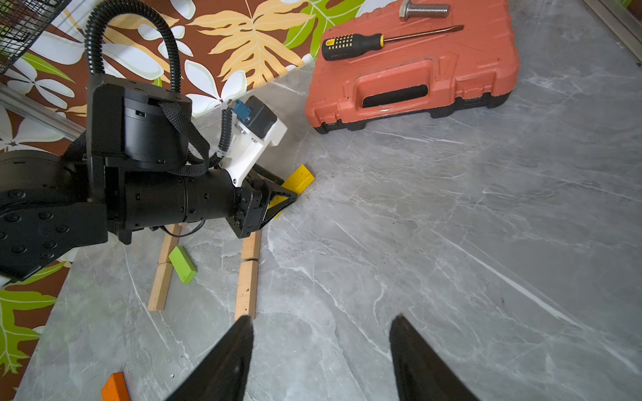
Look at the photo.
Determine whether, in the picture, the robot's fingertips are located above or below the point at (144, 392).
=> The robot's fingertips appear above the point at (144, 392) in the picture.
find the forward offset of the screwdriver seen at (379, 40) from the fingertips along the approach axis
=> 31.6 cm forward.
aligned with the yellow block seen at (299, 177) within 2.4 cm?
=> nope
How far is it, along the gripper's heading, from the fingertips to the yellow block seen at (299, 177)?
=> 27.5 cm in the pointing direction.
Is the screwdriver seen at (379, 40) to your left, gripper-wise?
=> nope
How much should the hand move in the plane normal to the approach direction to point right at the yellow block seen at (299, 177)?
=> You'd move 3.5 cm left and 4.4 cm down.
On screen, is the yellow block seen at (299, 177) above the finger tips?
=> Yep.
